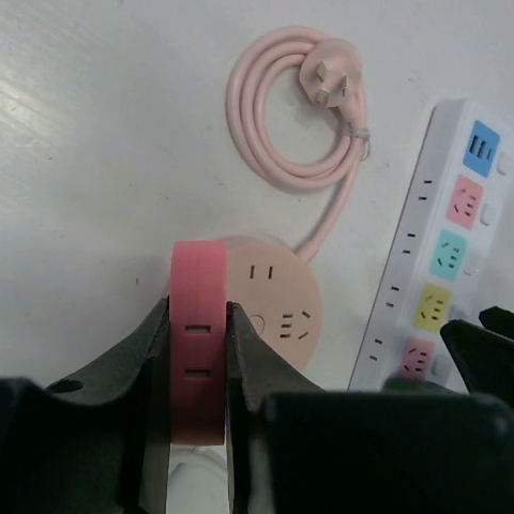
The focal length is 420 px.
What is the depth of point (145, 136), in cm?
23.0
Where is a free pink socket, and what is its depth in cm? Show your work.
Pixel: (468, 193)
Edge pixels: (458, 223), (472, 181)
Apparent size = √((472 - 458)² + (223 - 181)²) = 44 px
Real size ≈ 3.3 cm
Distance = focal length × real size / apparent size = 420 × 3.3 / 44 = 31.5 cm
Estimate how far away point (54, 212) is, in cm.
21.6
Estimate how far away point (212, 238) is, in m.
0.258
